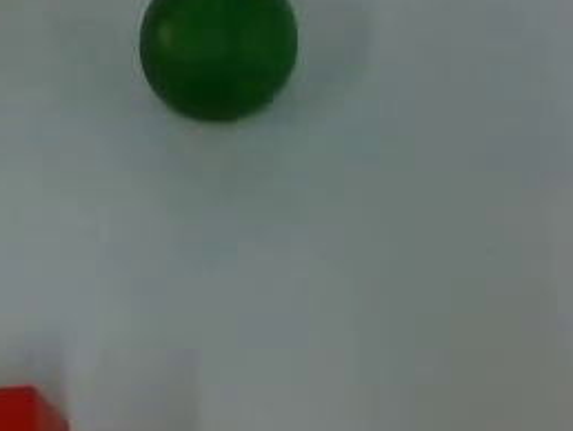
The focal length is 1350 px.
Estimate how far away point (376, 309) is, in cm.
37.3
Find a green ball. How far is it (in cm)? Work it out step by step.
Pixel: (218, 27)
Edges: (141, 41), (296, 41)
Span in pixels = 296 - 141 = 155 px
Real span ≈ 4.2 cm
Depth = focal length · real span / span in pixels = 1350 · 4.2 / 155 = 36.6 cm
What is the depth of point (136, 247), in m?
0.383
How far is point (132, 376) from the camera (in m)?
0.373
